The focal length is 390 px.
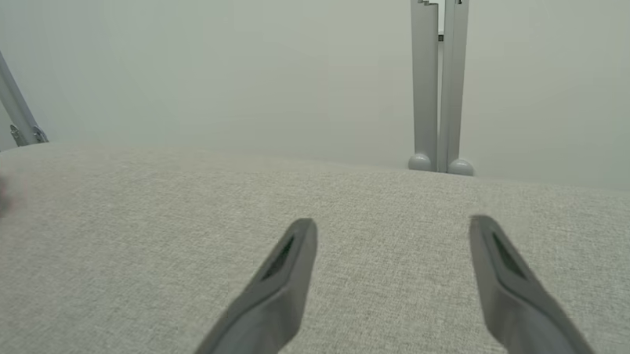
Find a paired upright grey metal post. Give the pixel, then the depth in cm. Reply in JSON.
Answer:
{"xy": [438, 50], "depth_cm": 55.3}

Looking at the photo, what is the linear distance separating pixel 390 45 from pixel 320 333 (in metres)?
0.496

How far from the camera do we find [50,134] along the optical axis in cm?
109.3

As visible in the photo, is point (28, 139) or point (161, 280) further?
point (28, 139)

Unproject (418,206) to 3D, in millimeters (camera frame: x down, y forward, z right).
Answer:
(22, 277, 77)

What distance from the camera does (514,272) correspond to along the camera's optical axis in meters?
0.080

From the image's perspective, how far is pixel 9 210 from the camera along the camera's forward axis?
360mm

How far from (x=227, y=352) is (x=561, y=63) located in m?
0.564

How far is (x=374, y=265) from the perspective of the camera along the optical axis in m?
0.222

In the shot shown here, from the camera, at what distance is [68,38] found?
2.910 feet

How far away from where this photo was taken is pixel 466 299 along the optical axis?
187mm

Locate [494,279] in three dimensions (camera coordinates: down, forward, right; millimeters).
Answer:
(23, 80, 39)

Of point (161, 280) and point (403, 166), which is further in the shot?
point (403, 166)

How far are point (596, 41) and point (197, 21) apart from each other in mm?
626

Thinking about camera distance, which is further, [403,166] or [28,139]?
[28,139]

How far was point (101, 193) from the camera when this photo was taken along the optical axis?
362 mm

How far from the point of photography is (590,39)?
0.449m

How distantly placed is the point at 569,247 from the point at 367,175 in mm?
172
